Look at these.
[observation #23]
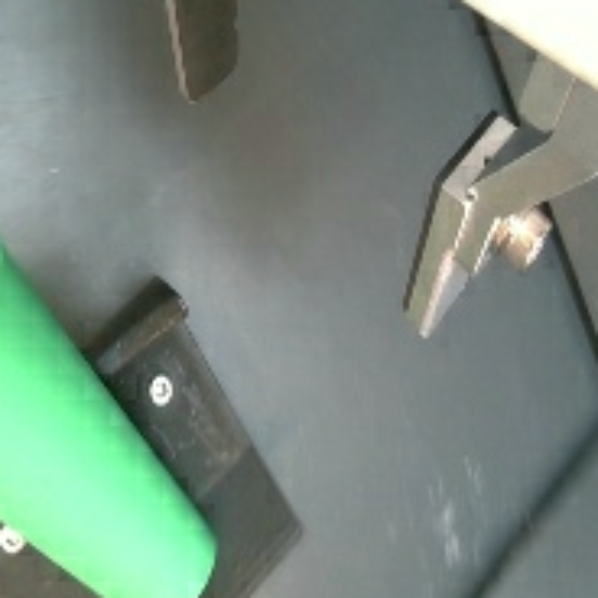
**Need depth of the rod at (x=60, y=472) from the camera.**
14.3 cm from the camera.

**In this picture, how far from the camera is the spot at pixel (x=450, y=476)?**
It's about 30.4 cm away.

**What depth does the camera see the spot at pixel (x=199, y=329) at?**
That's 24.5 cm.

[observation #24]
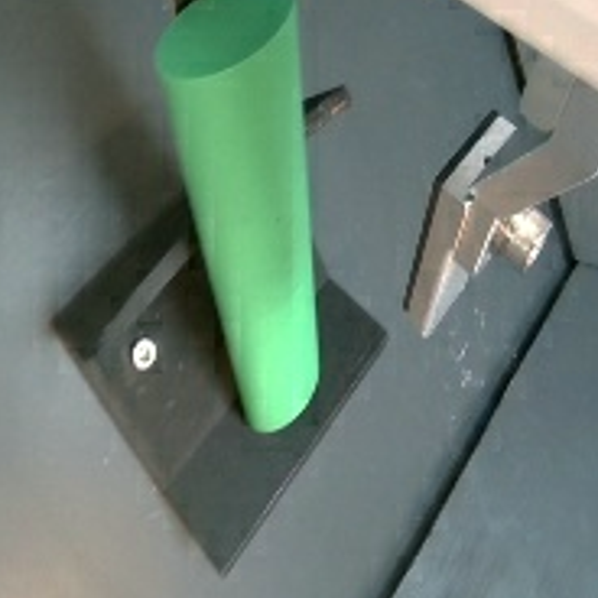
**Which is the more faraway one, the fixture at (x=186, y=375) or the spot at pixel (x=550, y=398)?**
The farther one is the spot at pixel (x=550, y=398).

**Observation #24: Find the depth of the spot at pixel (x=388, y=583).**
33.2 cm from the camera.

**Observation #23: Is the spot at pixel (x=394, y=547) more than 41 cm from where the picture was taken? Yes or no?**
No

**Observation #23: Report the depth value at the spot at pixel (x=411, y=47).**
About 27.5 cm.

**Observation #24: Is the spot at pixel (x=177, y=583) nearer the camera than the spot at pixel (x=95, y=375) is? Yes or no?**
No

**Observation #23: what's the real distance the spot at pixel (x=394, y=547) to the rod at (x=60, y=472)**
About 20.6 cm apart.

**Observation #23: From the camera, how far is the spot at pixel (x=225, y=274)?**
Maybe 24.8 cm.

